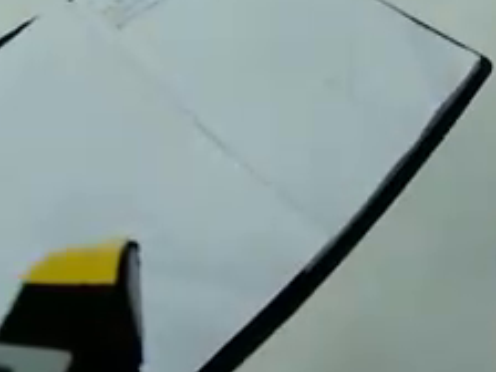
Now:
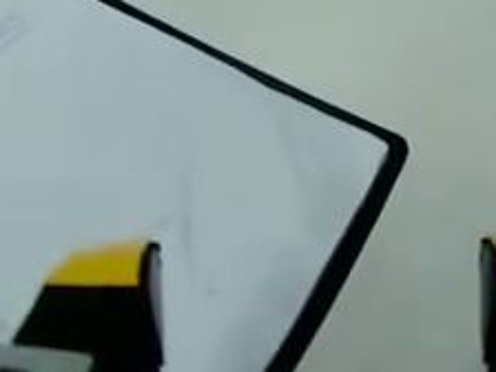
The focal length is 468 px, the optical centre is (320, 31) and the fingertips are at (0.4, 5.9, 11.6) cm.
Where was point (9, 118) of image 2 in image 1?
[222, 17]
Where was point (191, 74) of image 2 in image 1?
[349, 5]
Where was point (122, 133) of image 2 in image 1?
[307, 32]
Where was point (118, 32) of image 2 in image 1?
out of view
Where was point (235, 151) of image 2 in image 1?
[381, 48]
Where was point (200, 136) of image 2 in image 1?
[358, 38]
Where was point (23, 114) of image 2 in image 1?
[232, 15]
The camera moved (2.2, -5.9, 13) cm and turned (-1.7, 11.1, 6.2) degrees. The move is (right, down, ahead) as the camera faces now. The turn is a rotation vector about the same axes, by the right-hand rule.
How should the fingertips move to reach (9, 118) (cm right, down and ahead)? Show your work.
Match in image 1: (222, 17)
Lens distortion: too large to triangulate
Depth by eye ≈ 21.2 cm
Right of the camera ≈ -17.0 cm
Down from the camera ≈ 4.8 cm
From the fingertips = (right, down, depth) - fingertips = (-17.0, 4.8, 21.2) - (0.4, 5.9, 11.6) = (-17.4, -1.1, 9.6) cm
Would the fingertips close on that exact spot? no
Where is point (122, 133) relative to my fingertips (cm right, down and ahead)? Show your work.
Match in image 1: (307, 32)
Lens distortion: too large to triangulate
Depth by eye ≈ 21.8 cm
Right of the camera ≈ -10.0 cm
Down from the camera ≈ 5.2 cm
From the fingertips = (right, down, depth) - fingertips = (-10.0, 5.2, 21.8) - (0.4, 5.9, 11.6) = (-10.4, -0.7, 10.2) cm
Would the fingertips close on that exact spot? no
